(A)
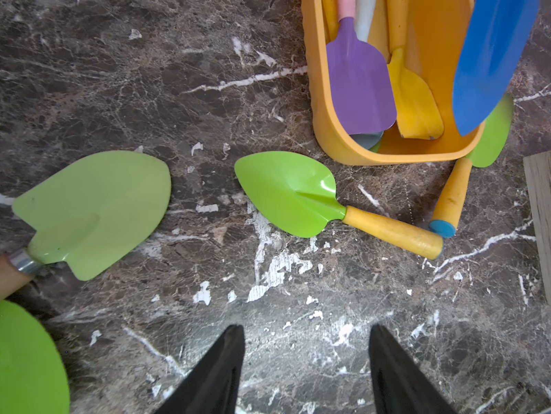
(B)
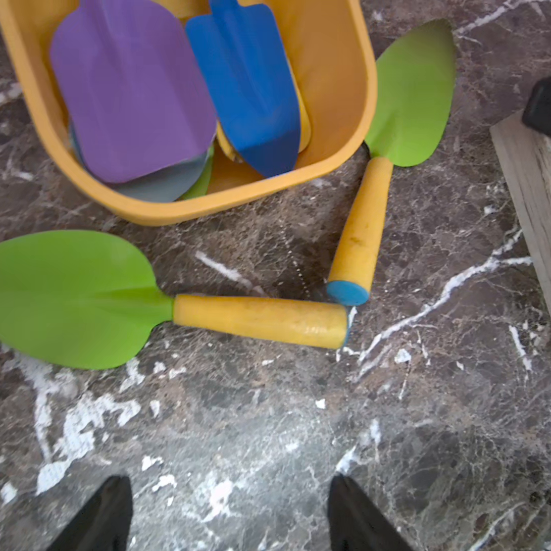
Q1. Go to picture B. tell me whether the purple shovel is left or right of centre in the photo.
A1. Left

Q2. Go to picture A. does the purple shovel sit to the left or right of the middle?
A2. Right

